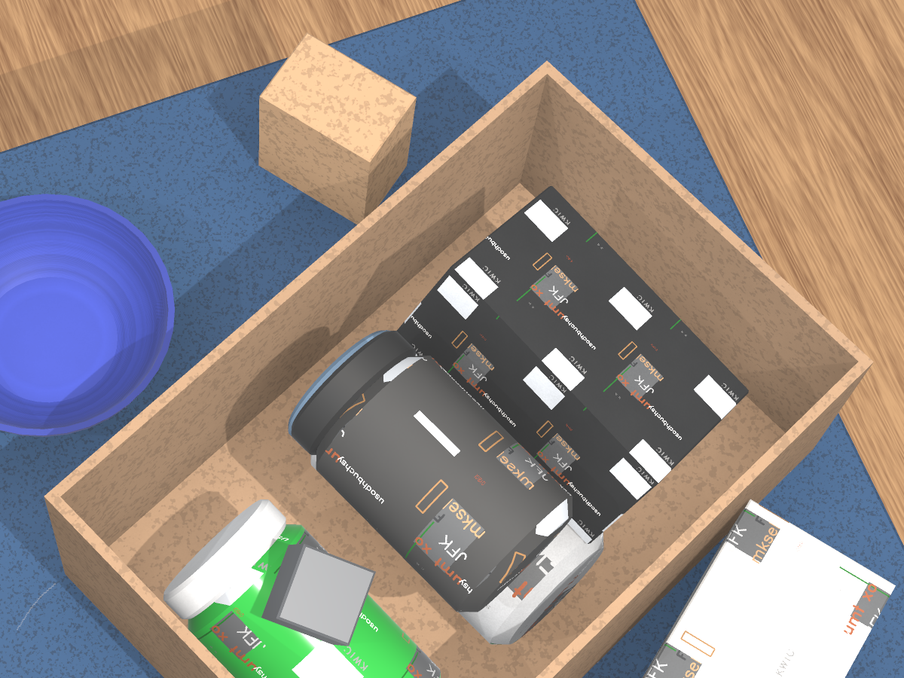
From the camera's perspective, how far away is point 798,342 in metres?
1.063

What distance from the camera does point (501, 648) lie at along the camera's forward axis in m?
1.092

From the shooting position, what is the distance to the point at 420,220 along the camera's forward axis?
109.0cm

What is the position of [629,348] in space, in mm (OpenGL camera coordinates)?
(77, -4, -1023)

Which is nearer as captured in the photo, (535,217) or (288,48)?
(535,217)

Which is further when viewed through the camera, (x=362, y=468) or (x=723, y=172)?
(x=723, y=172)

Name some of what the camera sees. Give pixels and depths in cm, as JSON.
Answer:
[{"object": "jar", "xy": [432, 471], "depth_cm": 97.3}, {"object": "box", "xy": [574, 358], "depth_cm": 100.6}]

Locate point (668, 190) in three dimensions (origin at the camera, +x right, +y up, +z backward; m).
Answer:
(0.097, 0.066, -1.057)

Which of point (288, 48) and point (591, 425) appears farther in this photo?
point (288, 48)

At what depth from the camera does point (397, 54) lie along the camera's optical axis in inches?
47.35

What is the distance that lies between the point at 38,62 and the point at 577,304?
3.833ft

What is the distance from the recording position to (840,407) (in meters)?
1.080

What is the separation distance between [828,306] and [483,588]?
114.2 cm

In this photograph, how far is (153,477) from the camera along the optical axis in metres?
1.066

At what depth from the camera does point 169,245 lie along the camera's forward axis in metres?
1.155

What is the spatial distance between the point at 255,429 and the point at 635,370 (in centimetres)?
20.3

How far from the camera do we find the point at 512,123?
1.087 meters

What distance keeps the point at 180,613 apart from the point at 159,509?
9.5 cm
